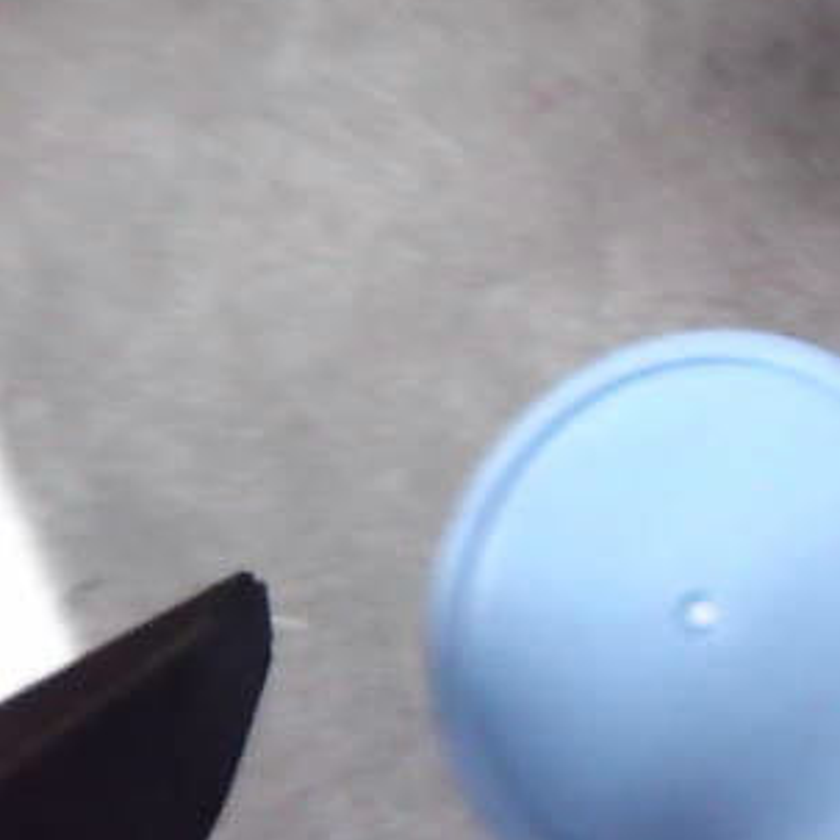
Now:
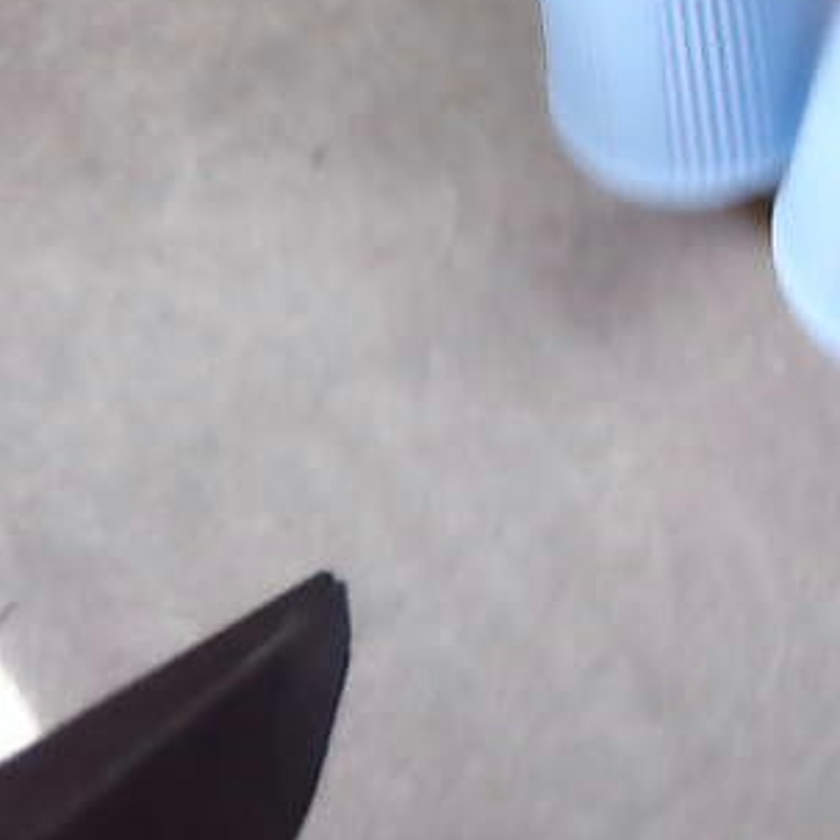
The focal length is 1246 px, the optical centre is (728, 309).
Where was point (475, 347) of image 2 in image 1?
[675, 232]
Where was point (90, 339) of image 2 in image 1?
[187, 225]
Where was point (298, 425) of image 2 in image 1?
[438, 343]
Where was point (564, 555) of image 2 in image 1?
hidden
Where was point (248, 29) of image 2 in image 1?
out of view
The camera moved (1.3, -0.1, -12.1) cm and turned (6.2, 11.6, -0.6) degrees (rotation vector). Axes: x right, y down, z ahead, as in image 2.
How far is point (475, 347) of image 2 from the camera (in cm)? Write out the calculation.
Match in image 1: (675, 232)
Lens distortion: small
With the camera's turn undone = (675, 232) rotated by (-6.2, -11.6, 0.6) degrees = (417, 365)
Shift in x = 417 - 475 = -58 px
Pixels from centre = 417 - 728 = -311 px
Depth = (focal length * move right - pixels from centre * move ahead) / shift = (1246 * 1.3 - (-311) * (-12.1)) / (-58) = (1619.8 - 3763.1) / (-58) = -2143.3 / (-58) = 37.0 cm
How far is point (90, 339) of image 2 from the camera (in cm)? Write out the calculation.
Match in image 1: (187, 225)
Lens distortion: small
With the camera's turn undone = (187, 225) rotated by (-6.2, -11.6, 0.6) degrees = (-145, 351)
Shift in x = -145 - 90 = -235 px
Pixels from centre = -145 - 728 = -873 px
Depth = (focal length * move right - pixels from centre * move ahead) / shift = (1246 * 1.3 - (-873) * (-12.1)) / (-235) = (1619.8 - 10563.3) / (-235) = -8943.5 / (-235) = 38.1 cm
